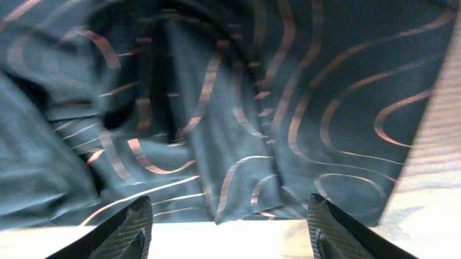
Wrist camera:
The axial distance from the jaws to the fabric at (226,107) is 0.060 meters.
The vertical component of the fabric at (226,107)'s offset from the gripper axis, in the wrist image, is 0.025 meters up.
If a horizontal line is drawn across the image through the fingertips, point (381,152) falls above it.
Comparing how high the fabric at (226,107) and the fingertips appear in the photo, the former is higher.
